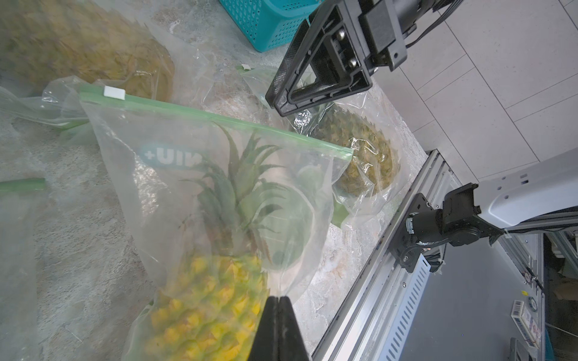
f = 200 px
Estimate how far from the lens the point at (x=505, y=28) is. Tell me briefly. -> About 42.6 centimeters.
What's the distance to the point at (x=450, y=269) from the camera position? Tell me briefly. -> Maybe 48.4 centimeters.
What is the distance between the camera and the point at (x=415, y=132)? Tell me briefly. -> 63.5 centimeters from the camera.
How much distance separates the camera from the point at (x=442, y=66)? Tell me briefly. -> Approximately 51.5 centimeters.
